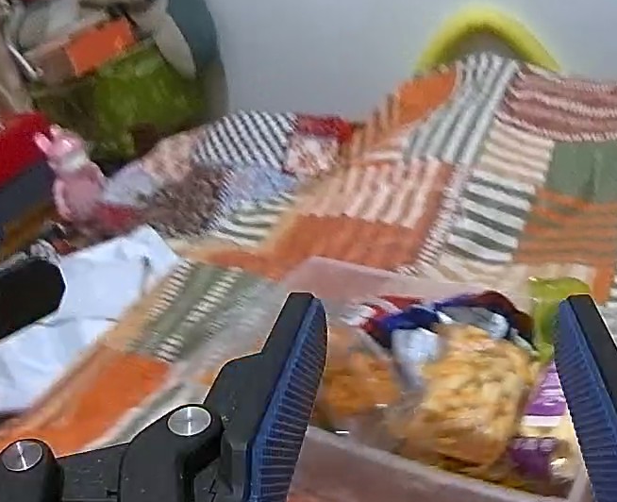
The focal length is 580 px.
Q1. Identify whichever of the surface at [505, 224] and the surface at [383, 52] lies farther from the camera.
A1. The surface at [383, 52].

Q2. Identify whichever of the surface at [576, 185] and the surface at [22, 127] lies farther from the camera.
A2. The surface at [22, 127].

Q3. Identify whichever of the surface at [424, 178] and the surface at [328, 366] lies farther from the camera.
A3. The surface at [424, 178].

